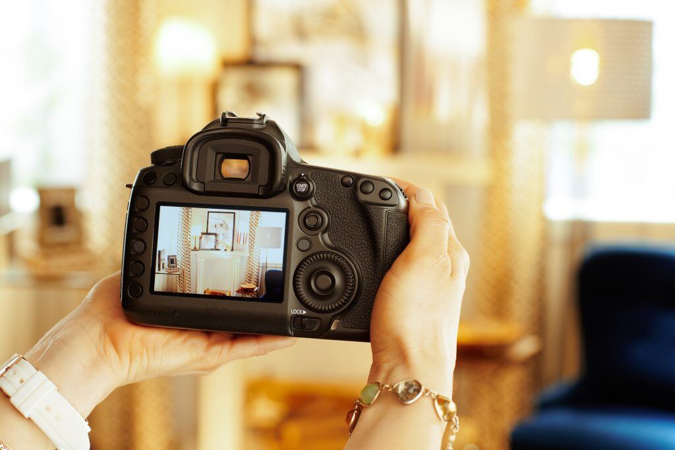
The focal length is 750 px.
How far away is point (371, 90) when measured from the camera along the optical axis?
9.21ft

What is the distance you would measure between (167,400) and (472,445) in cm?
111

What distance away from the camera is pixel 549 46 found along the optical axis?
6.79 feet

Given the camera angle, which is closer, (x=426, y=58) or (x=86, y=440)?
(x=86, y=440)

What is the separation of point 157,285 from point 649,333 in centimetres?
196

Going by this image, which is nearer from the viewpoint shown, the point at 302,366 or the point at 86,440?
the point at 86,440

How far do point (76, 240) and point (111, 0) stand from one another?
0.86 metres

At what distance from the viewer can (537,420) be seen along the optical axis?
2180mm

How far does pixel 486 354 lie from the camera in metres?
2.32

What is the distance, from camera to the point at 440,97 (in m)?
2.81

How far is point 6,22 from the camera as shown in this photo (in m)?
2.75

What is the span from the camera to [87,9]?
2717 mm

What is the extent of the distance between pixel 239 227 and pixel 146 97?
1982 mm

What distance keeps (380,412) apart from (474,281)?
218cm

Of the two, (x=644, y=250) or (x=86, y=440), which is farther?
(x=644, y=250)

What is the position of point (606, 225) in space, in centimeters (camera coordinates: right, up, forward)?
(102, 0, 283)

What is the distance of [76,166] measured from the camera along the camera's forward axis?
9.39ft

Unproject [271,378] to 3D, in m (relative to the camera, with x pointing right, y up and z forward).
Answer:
(-0.24, -0.56, 2.74)

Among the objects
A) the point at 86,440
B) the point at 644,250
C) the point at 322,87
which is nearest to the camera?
the point at 86,440

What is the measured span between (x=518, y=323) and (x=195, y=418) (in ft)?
4.29

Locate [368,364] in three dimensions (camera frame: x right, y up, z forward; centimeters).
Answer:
(11, -48, 259)

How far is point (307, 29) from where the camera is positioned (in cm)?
283

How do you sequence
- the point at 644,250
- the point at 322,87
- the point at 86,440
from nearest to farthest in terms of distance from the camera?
the point at 86,440 < the point at 644,250 < the point at 322,87
